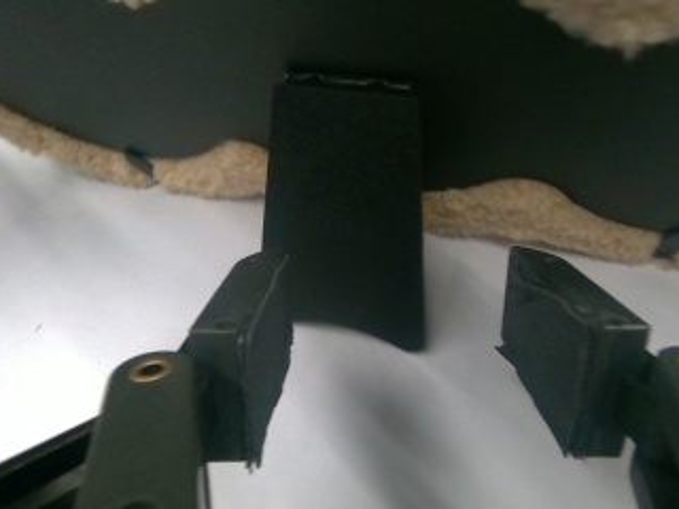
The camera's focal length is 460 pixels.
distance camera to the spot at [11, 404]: 13.5 cm.
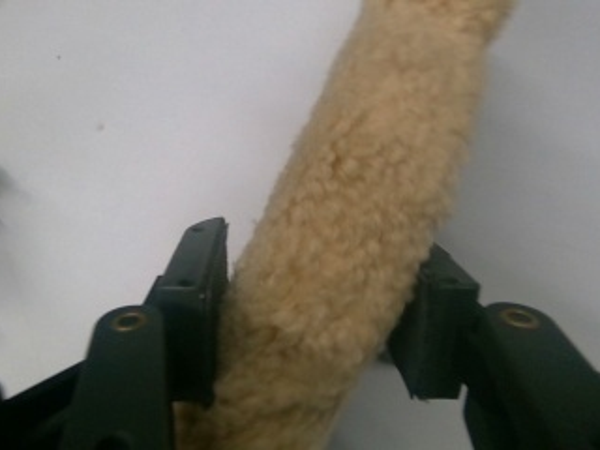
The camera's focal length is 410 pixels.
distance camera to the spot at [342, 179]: 8.7 cm.
